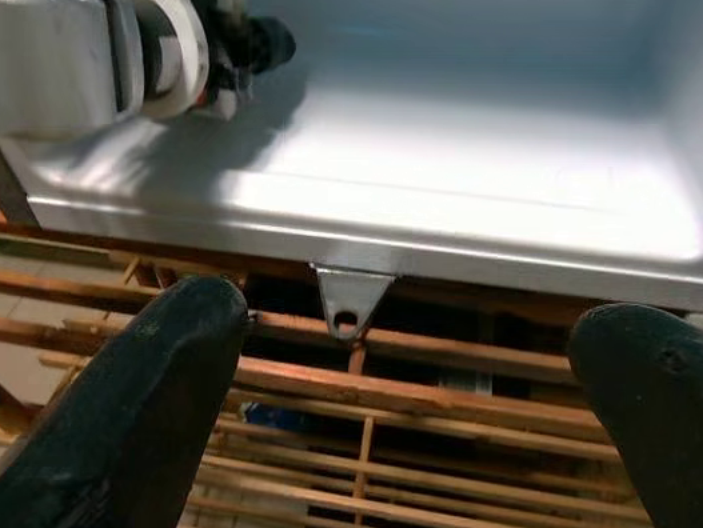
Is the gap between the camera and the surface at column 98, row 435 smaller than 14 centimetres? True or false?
True
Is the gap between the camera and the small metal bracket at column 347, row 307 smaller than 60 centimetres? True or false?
True
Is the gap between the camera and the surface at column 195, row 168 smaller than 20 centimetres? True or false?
False
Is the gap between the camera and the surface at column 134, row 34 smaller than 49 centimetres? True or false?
True
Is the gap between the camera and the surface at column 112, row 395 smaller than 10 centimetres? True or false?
True
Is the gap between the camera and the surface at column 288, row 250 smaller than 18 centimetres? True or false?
False
